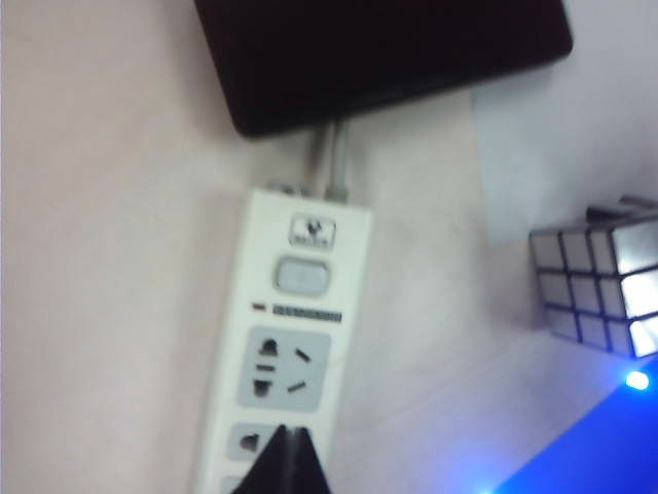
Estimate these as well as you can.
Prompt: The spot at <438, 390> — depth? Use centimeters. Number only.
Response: 25.2

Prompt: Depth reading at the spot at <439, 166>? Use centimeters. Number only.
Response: 23.8

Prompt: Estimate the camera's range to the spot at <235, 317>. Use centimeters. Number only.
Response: 19.0

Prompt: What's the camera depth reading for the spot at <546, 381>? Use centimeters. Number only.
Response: 26.5

